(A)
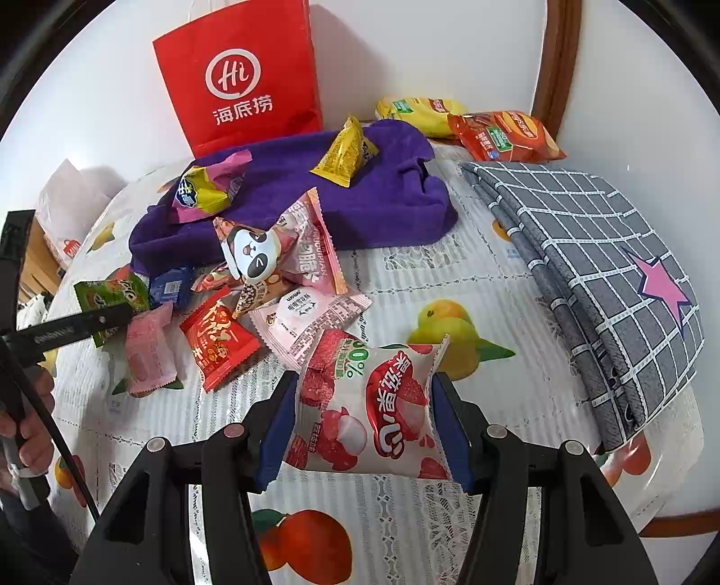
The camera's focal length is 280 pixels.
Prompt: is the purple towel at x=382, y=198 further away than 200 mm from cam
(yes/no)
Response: Yes.

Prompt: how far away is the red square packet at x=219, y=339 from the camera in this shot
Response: 169 mm.

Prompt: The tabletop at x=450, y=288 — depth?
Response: 208 mm.

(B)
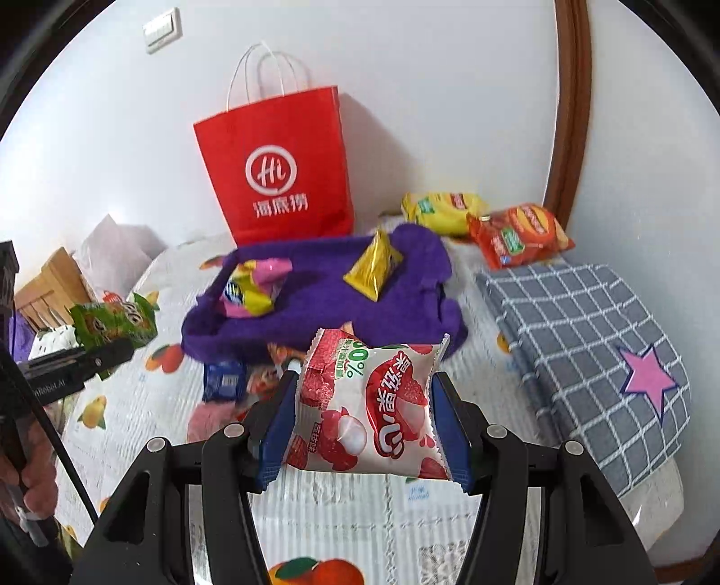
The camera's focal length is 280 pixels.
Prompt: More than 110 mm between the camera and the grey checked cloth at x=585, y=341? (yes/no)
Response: Yes.

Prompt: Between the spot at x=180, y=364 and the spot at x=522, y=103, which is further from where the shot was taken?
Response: The spot at x=522, y=103.

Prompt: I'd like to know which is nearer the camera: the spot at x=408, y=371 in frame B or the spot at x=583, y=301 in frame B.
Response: The spot at x=408, y=371 in frame B.

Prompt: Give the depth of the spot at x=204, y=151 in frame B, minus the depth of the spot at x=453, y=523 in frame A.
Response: 218 mm.

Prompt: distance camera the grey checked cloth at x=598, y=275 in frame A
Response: 173 mm.

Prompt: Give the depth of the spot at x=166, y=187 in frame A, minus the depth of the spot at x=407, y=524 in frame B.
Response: 194 mm.

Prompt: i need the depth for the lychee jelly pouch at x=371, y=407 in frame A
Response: 97 mm.

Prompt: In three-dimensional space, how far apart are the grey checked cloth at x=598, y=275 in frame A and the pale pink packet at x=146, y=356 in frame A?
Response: 374 mm.

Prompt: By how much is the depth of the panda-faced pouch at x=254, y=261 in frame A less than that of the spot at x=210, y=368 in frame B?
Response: 128 mm.

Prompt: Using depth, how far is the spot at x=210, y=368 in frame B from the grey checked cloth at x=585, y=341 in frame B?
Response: 444 mm.

